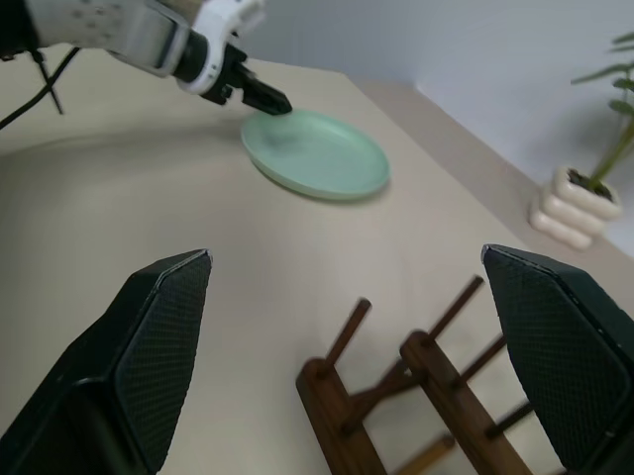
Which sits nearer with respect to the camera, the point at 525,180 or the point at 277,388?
the point at 277,388

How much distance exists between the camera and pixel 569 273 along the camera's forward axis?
0.240 ft

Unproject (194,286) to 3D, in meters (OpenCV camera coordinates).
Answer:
(-0.027, 0.011, 0.091)

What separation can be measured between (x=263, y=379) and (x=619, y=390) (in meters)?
0.230

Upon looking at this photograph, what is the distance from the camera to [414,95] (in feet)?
2.713

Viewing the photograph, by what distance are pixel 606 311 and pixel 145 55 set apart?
1.237ft

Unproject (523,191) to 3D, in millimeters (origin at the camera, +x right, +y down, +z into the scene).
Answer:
(341, -77, 627)

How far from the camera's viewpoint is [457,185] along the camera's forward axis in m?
0.567

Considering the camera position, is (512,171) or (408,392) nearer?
(408,392)

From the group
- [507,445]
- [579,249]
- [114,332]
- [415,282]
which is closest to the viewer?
[114,332]

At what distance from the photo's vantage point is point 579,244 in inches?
20.82

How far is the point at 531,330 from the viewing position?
8.0 cm

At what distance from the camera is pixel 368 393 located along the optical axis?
264 millimetres

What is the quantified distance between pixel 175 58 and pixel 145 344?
35.1 centimetres

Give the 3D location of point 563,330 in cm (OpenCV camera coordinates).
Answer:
(4.5, 1.6, 7.0)

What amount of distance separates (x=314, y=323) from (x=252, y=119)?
295 millimetres

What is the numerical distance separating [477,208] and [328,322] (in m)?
0.326

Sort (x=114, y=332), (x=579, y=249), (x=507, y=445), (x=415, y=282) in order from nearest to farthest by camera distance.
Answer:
1. (x=114, y=332)
2. (x=507, y=445)
3. (x=415, y=282)
4. (x=579, y=249)

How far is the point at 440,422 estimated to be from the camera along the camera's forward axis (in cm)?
27.6

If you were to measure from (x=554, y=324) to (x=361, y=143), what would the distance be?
485 mm

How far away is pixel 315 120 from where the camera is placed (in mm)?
547

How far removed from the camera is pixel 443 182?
1.827ft

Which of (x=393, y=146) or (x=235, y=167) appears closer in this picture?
(x=235, y=167)
